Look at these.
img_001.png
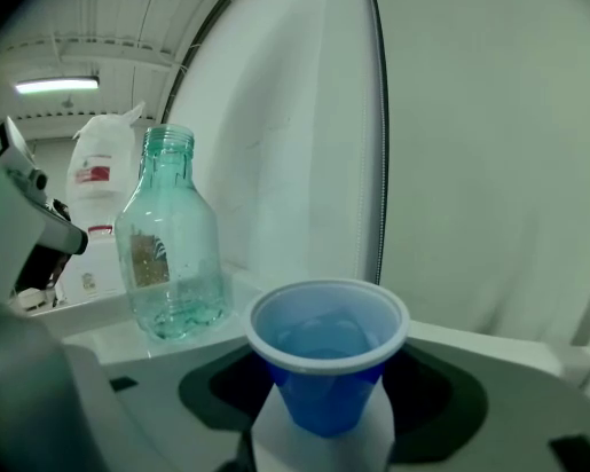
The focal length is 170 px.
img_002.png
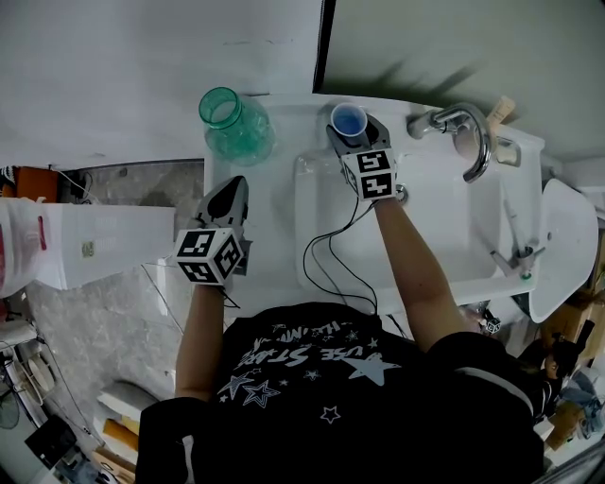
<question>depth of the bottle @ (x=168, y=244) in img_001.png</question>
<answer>16.3 cm</answer>
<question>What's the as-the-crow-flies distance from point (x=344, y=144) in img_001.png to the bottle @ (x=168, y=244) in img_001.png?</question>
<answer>22.4 cm</answer>
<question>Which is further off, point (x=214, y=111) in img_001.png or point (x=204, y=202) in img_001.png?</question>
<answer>Point (x=214, y=111) in img_001.png</answer>
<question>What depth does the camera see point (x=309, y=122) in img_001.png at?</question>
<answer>17.0 cm</answer>
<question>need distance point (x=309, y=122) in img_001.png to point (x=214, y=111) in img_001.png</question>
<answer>39.3 cm</answer>
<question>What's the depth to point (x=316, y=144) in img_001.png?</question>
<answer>17.0 cm</answer>
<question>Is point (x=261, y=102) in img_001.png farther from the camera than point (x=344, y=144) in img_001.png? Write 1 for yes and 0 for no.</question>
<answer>1</answer>
